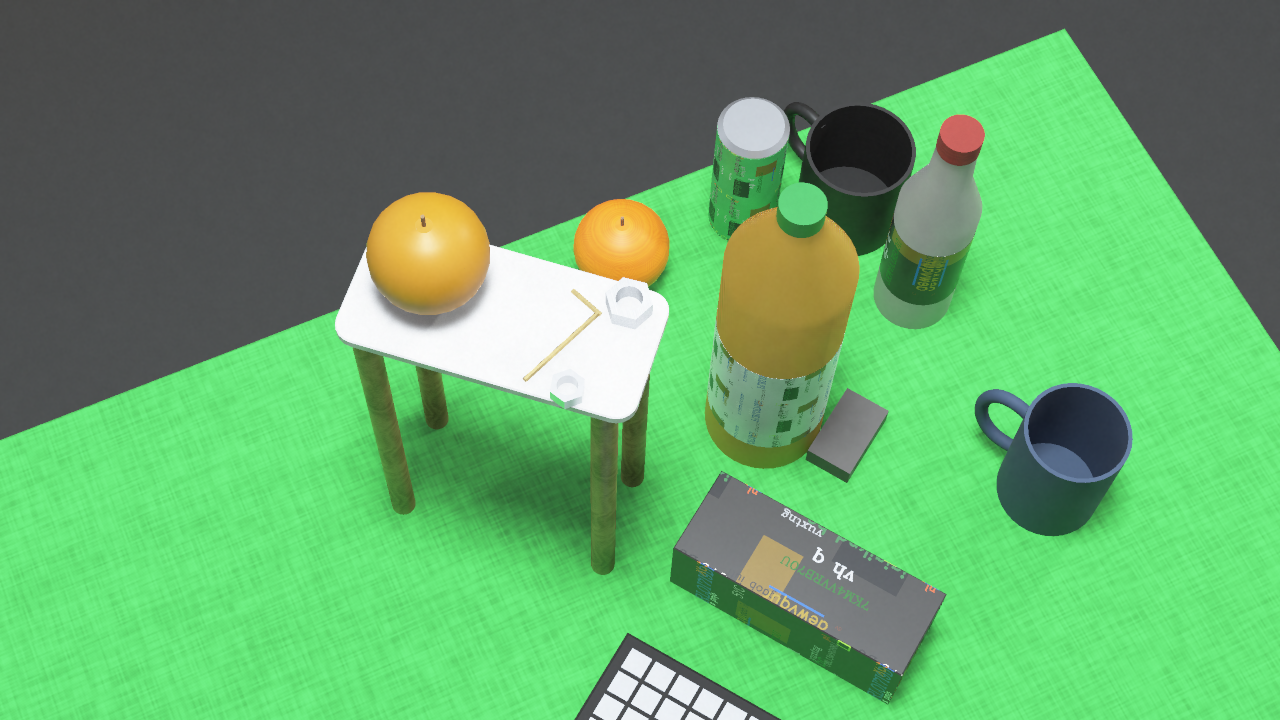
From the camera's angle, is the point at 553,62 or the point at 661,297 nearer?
the point at 661,297

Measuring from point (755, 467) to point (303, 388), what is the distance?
34.4 cm

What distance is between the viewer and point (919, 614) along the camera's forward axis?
1.33 m

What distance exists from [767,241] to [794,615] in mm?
272

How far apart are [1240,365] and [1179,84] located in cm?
93.2

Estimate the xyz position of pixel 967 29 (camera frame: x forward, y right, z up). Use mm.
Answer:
(2370, 397, 401)

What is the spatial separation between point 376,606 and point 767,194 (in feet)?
1.37

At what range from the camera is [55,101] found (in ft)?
7.54

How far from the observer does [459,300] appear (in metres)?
1.15

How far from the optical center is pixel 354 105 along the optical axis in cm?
230.4

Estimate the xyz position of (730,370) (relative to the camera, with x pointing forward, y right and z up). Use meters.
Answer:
(1.332, 0.062, -0.007)

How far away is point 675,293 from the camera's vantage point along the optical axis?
4.953 ft

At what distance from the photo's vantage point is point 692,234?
153.3 centimetres

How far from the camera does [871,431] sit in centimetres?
144.2

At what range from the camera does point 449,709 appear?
136.3 centimetres

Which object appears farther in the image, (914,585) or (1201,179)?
(1201,179)

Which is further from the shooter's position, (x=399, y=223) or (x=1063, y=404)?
(x=1063, y=404)
